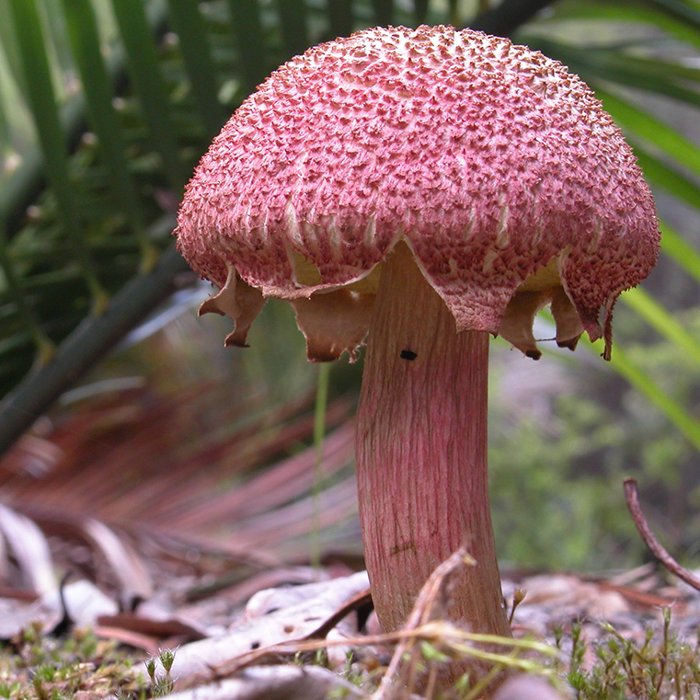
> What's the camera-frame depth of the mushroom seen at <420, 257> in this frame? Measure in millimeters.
192 millimeters
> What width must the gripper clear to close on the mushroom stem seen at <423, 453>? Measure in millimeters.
25 millimeters
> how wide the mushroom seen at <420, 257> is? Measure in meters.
0.105 meters
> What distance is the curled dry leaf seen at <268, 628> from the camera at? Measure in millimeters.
247 millimeters
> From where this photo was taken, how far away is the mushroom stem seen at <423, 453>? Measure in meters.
0.221 meters
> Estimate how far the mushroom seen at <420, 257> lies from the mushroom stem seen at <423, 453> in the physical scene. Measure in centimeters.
4.6 centimeters
